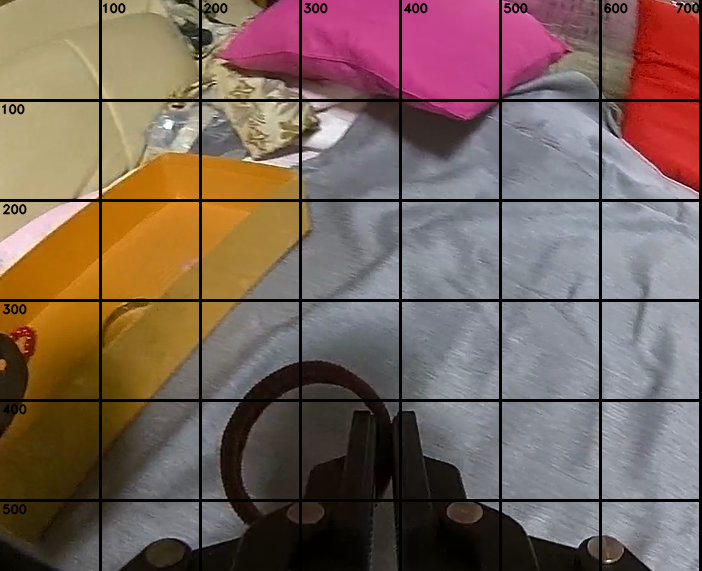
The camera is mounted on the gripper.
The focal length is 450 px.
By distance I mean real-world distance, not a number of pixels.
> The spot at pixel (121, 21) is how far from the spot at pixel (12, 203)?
372 millimeters
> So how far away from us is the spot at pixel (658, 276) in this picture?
358 millimeters
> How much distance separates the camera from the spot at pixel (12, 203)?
467 millimeters
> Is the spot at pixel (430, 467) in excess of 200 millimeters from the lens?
no
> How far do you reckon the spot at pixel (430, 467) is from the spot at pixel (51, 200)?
614 millimeters
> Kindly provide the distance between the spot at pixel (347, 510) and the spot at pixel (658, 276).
407 millimeters
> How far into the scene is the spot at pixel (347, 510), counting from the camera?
78 millimeters
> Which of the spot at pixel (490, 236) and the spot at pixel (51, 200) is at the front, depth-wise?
the spot at pixel (490, 236)
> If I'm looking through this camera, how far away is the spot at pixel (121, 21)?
607 millimeters
